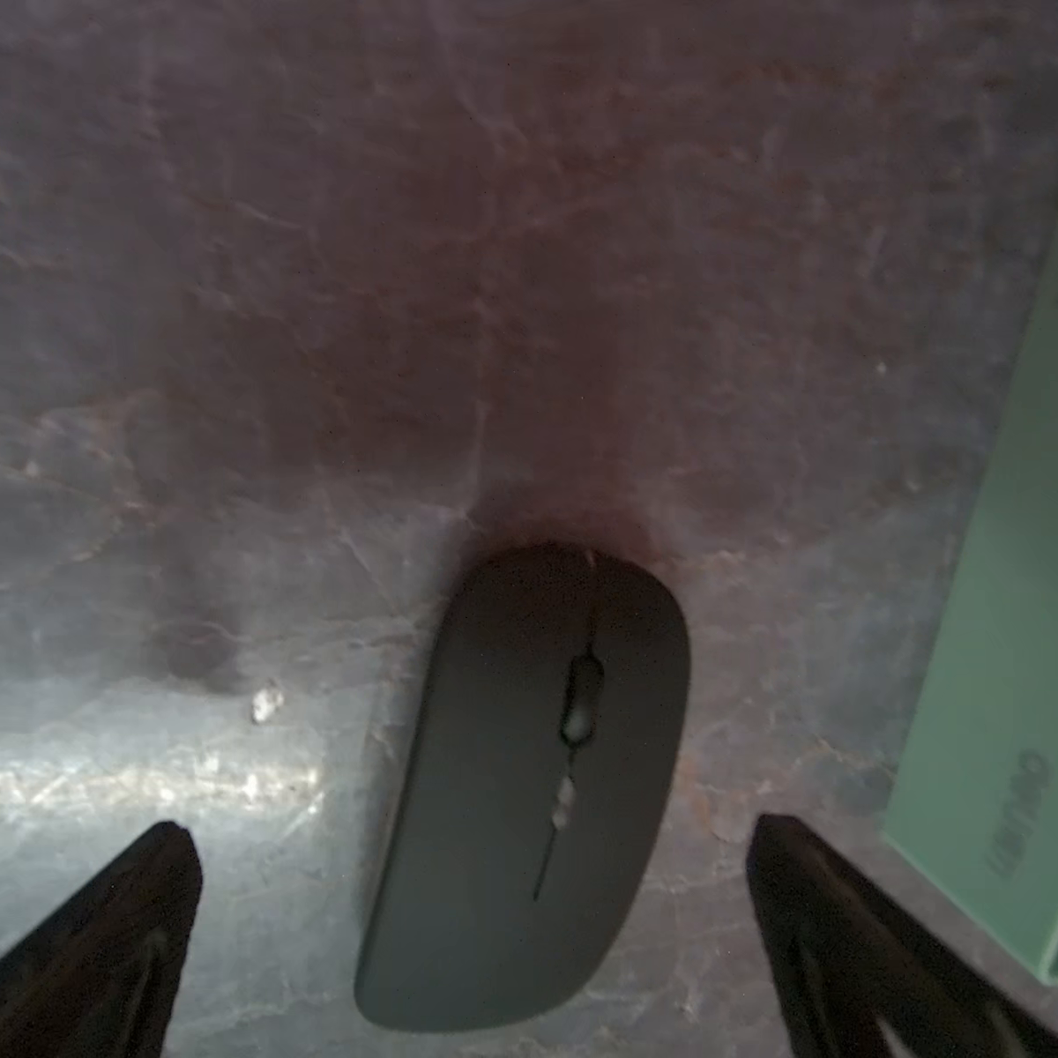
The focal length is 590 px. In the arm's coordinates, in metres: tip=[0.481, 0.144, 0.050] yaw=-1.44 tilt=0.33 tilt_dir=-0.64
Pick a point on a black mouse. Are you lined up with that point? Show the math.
Black mouse: pixel (556, 689)
Going straight down, the gripper lands at: (442, 761)
Gap right in the picture: about 0.024 m
Gap up in the picture: about 0.012 m
Picture right, in the arm's axes = (cos(yaw), sin(yaw)) = (cos(-1.44), sin(-1.44)) = (0.130, -0.991)
Picture up, in the arm's axes = (-sin(yaw), cos(yaw)) = (0.991, 0.130)
Move = gap right * picture right + gap up * picture up = 0.024 * (0.130, -0.991) + 0.012 * (0.991, 0.130) = (0.015, -0.022) m
Goal = tip + move = (0.481, 0.144) + (0.015, -0.022) = (0.496, 0.122) m
Distance to move = sqrt(0.015^2 + (-0.022)^2) = 0.027 m
Lined up (within 0.02 m)? 0.027 >= 0.02, so no
